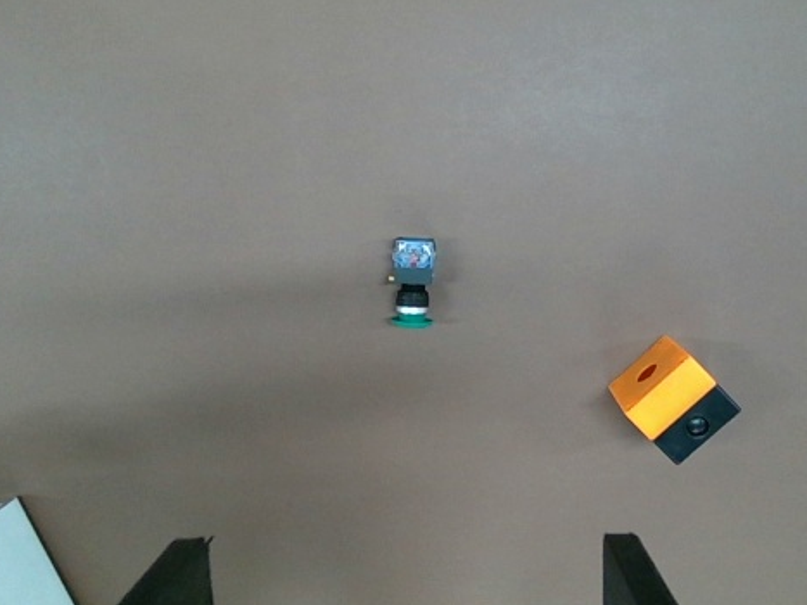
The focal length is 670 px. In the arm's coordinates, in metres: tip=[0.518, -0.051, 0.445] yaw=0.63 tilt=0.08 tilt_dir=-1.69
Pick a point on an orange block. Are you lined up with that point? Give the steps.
Orange block: at (657, 391)
Going straight down, the gripper lands at: (462, 281)
Gap right in the image: about 0.161 m
Gap up in the image: about -0.080 m
Image right, in the arm's axes = (cos(yaw), sin(yaw)) = (cos(0.63), sin(0.63)) = (0.808, 0.589)
Image up, in the arm's axes = (-sin(yaw), cos(yaw)) = (-0.589, 0.808)
Move = gap right * image right + gap up * image up = 0.161 * (0.808, 0.589) + (-0.080) * (-0.589, 0.808) = (0.177, 0.030) m
Goal = tip + move = (0.518, -0.051) + (0.177, 0.030) = (0.695, -0.021) m
Length of the move = sqrt(0.177^2 + 0.030^2) = 0.180 m
Lined up (within 0.02 m)? 0.180 >= 0.02, so no
